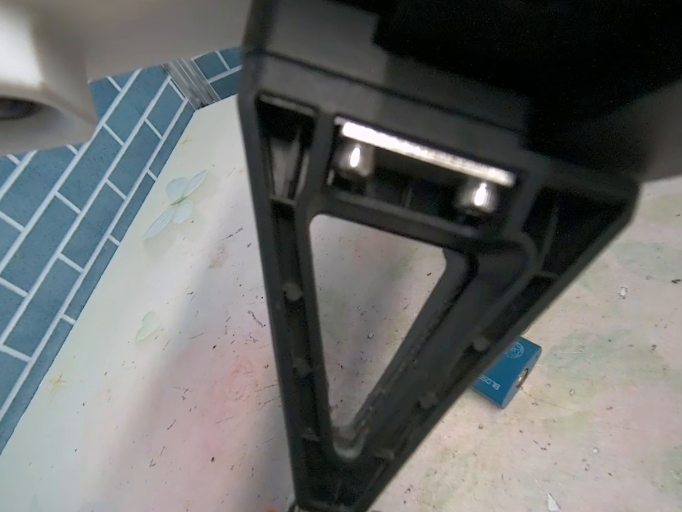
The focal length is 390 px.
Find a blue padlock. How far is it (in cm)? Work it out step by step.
Pixel: (503, 379)
Edges: (487, 398), (533, 342)
Size in pixels = sqrt((533 - 487)^2 + (398 - 342)^2) = 72 px
Real size: about 3.8 cm
Distance from the camera = focal length * real size / size in pixels = 390 * 3.8 / 72 = 20.6 cm
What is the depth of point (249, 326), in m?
0.338
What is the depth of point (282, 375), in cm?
7.5
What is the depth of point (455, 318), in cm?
7.8
